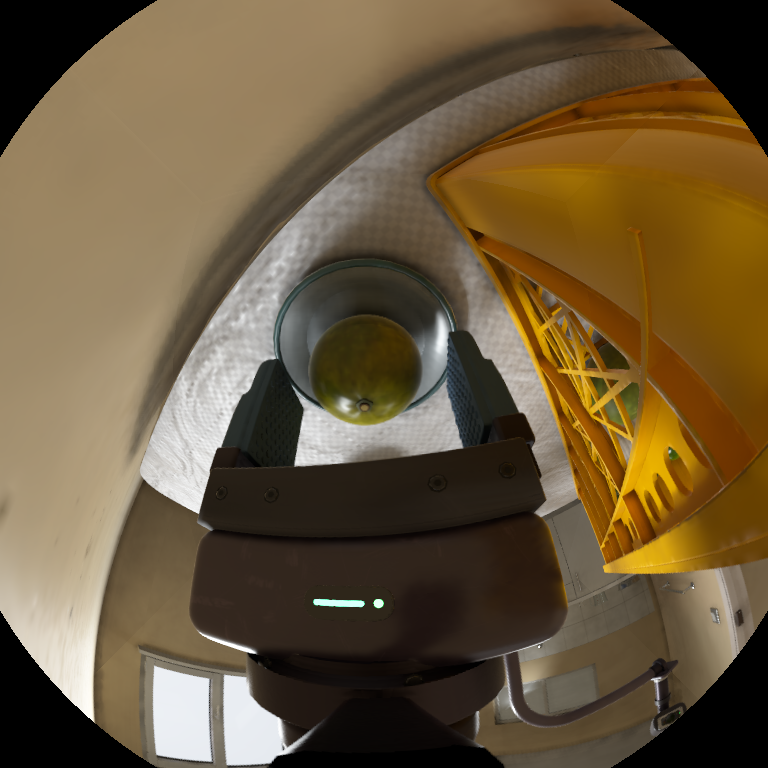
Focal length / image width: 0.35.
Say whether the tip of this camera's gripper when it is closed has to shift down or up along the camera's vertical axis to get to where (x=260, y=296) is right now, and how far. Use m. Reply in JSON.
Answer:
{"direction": "up", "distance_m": 0.044}

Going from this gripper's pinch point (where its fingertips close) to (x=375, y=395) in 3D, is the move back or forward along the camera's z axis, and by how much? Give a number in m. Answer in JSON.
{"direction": "back", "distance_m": 0.020}

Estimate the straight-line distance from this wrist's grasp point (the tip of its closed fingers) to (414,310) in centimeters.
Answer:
4.5

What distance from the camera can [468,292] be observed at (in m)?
0.138

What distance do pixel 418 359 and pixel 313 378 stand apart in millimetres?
48

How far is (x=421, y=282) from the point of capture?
12.0cm

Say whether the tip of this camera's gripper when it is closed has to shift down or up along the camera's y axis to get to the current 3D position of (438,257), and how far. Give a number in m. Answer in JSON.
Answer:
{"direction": "up", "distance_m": 0.060}

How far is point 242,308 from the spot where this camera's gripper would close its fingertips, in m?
0.083

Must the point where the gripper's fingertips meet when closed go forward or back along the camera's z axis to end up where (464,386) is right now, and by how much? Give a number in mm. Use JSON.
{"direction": "back", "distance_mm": 32}

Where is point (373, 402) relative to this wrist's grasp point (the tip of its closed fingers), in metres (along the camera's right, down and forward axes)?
(0.004, 0.013, -0.017)

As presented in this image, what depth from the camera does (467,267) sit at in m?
0.129

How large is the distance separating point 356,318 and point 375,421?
0.048m

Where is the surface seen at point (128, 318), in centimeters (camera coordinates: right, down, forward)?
(-9.6, -2.5, 6.6)

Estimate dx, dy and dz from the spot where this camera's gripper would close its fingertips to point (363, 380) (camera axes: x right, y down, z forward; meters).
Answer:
(0.000, 0.003, -0.023)

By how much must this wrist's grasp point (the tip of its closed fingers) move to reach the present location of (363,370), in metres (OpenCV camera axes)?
(0.000, -0.001, -0.024)

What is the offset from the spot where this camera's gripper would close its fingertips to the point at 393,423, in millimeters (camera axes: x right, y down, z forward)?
(15, 35, 70)

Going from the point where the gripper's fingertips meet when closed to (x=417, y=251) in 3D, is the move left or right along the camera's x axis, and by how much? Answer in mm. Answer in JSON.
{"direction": "right", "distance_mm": 25}

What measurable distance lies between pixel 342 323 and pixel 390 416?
0.157ft

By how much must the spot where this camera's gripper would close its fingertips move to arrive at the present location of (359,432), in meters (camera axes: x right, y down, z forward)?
(-0.011, 0.042, 0.075)

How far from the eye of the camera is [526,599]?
0.118 ft
